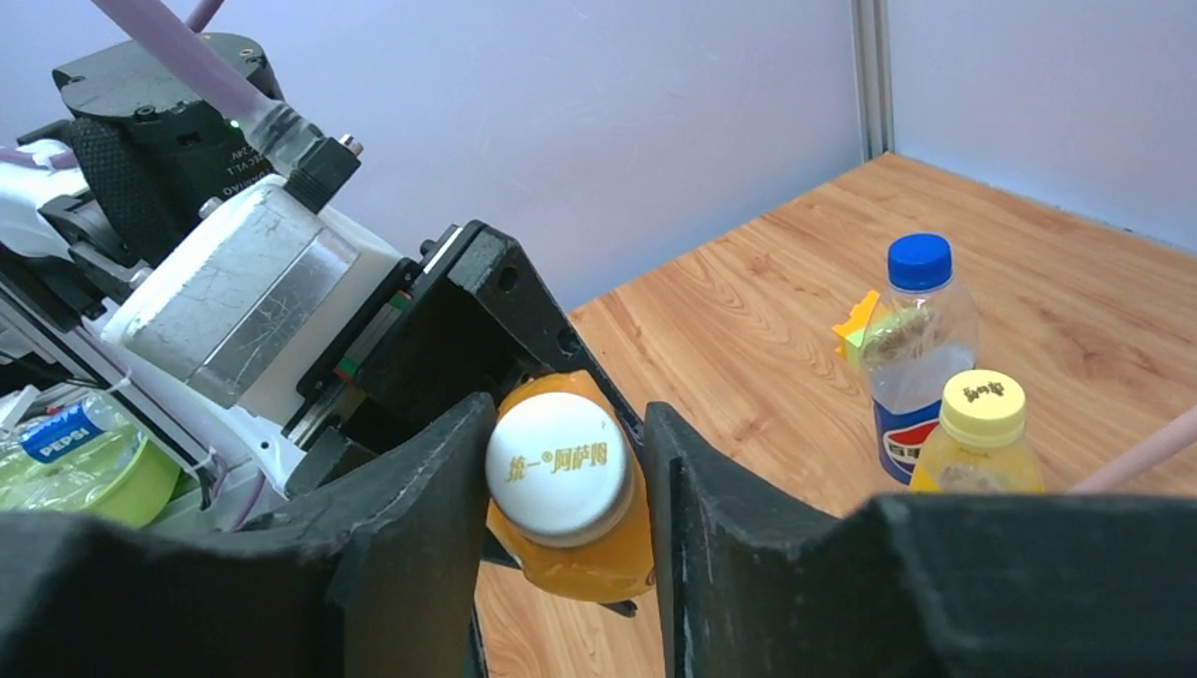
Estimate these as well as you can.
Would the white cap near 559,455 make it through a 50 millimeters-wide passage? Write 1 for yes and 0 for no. 1
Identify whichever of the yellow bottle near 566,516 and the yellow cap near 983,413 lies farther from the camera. The yellow cap.
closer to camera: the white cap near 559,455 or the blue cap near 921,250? The white cap.
